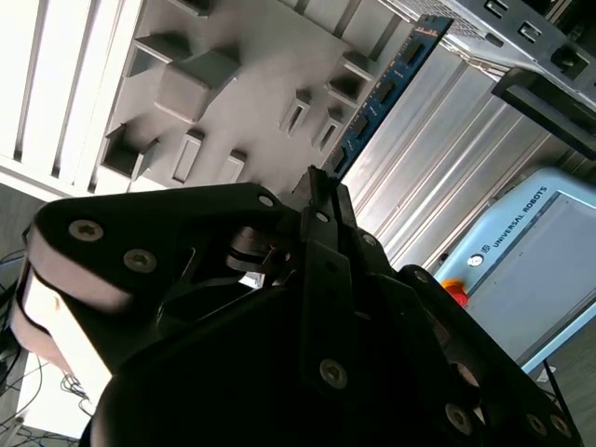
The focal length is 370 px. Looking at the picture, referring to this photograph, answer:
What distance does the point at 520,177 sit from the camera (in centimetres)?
38.7

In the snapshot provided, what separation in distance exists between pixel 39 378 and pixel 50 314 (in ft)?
6.979

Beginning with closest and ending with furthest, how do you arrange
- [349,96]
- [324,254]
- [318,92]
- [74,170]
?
[324,254], [349,96], [318,92], [74,170]

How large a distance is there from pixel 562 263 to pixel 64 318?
0.509m

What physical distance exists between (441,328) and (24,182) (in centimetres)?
46.6

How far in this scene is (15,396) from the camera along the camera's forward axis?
1808 millimetres

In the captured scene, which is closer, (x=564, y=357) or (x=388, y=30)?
(x=388, y=30)

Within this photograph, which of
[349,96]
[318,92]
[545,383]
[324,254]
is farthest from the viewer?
[545,383]

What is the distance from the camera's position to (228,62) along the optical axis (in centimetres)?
32.2

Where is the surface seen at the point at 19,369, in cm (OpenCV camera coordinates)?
(-130.8, 70.0, 171.8)

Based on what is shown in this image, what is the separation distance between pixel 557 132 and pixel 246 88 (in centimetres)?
25.4

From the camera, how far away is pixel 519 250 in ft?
1.356

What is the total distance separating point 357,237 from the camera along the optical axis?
0.425 ft

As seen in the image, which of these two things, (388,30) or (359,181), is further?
(359,181)

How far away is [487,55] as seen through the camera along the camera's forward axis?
25.2 centimetres

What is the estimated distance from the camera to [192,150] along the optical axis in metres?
0.373

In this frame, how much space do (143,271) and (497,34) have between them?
196 millimetres

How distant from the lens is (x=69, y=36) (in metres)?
0.331

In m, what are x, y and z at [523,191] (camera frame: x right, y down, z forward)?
(0.231, -0.030, 0.372)

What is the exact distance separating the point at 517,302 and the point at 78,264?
51.2cm

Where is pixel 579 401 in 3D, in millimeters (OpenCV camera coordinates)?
(1564, 1003, 2021)

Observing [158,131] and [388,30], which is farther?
[158,131]

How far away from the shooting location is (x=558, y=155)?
0.389 metres
